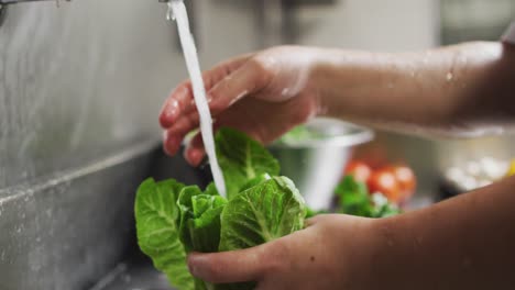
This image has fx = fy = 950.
Query: need width of the red tomato seen at column 385, row 185
(in centimeters)
Result: 6 centimetres
